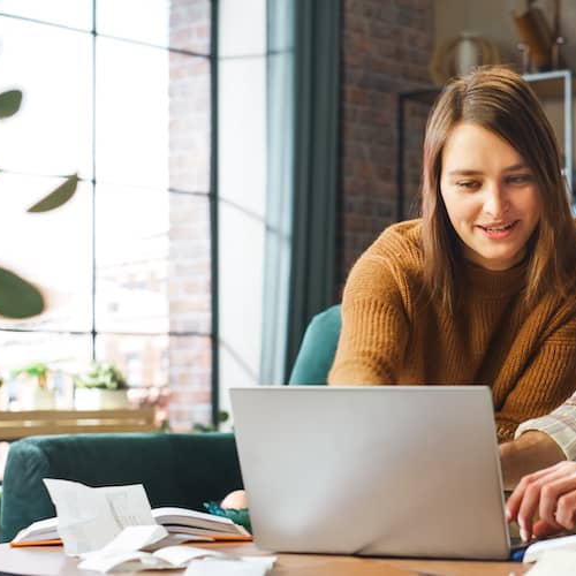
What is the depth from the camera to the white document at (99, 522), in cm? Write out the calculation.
Edges: (55, 520), (155, 521)
True span across the line of sight ≈ 12.2 cm
Span in pixels = √((155 − 55)² + (521 − 520)²) = 100 px
Focal length ≈ 1310 px
Depth = focal length × true span / span in pixels = 1310 × 12.2 / 100 = 159.8 cm
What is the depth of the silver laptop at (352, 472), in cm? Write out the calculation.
Edges: (240, 472), (501, 472)
True span across the line of sight ≈ 27.3 cm
Span in pixels = 501 − 240 = 261 px
Depth = focal length × true span / span in pixels = 1310 × 27.3 / 261 = 137.0 cm
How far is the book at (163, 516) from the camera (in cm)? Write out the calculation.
Edges: (10, 540), (249, 533)
True span across the line of sight ≈ 30.0 cm
Span in pixels = √((249 − 10)² + (540 − 533)²) = 239 px
Depth = focal length × true span / span in pixels = 1310 × 30.0 / 239 = 164.4 cm
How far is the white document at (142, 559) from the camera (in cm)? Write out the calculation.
Edges: (79, 563), (224, 554)
True span across the line of sight ≈ 15.4 cm
Span in pixels = √((224 − 79)² + (563 − 554)²) = 145 px
Depth = focal length × true span / span in pixels = 1310 × 15.4 / 145 = 139.1 cm
